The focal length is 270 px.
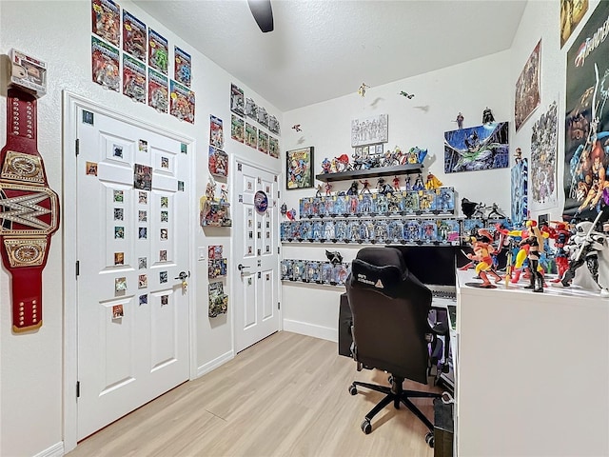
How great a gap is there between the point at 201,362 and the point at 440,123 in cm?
331

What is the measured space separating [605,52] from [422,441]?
2089 mm

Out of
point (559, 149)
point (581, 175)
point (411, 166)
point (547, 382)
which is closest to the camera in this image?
point (547, 382)

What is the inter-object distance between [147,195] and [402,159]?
2.40 metres

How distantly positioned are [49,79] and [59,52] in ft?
0.63

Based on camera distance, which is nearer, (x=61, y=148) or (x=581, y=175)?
(x=581, y=175)

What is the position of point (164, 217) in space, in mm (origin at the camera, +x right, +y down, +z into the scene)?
(-1163, -91, 2199)

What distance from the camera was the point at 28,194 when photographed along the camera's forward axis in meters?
1.45

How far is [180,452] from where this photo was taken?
5.18 feet

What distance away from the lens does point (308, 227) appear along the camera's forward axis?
3342 mm

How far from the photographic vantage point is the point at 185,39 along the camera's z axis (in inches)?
91.2

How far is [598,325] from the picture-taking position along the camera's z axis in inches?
30.1

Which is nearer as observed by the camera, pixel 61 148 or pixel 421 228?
pixel 61 148

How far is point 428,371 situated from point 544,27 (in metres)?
2.16

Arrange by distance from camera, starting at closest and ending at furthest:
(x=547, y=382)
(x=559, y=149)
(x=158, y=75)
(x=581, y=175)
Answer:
(x=547, y=382) → (x=581, y=175) → (x=559, y=149) → (x=158, y=75)

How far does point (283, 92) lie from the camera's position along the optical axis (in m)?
3.16

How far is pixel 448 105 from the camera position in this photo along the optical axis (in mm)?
2695

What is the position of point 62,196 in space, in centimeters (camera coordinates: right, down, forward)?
(-146, -19, 160)

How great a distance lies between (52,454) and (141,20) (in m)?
2.92

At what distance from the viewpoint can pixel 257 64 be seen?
2.62 m

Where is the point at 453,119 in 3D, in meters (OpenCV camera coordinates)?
(1.50, -1.10, 2.67)

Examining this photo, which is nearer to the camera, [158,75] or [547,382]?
[547,382]

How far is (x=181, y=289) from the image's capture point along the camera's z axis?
2.31 metres
